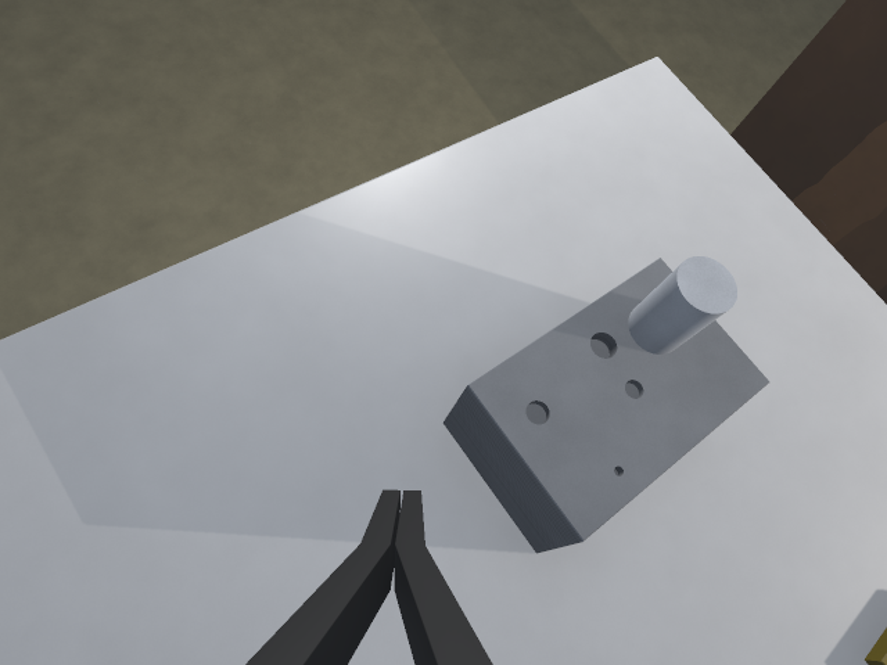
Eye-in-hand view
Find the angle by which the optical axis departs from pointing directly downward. 26 deg
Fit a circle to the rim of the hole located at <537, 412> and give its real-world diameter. 11 millimetres
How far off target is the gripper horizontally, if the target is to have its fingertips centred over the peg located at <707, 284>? 170 millimetres
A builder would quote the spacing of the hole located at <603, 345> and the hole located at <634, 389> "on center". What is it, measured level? 25 millimetres
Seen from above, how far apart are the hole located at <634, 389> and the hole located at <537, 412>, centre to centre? 50 millimetres
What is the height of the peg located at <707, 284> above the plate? 47 millimetres
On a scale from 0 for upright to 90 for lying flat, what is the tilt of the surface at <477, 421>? 0 deg
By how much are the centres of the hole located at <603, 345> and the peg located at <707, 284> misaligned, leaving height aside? 30 millimetres
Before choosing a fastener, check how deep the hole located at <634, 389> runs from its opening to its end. 5 millimetres
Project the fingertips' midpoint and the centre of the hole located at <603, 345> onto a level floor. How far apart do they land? 142 millimetres
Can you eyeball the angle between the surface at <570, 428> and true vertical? 90 deg
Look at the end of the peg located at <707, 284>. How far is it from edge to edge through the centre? 28 millimetres
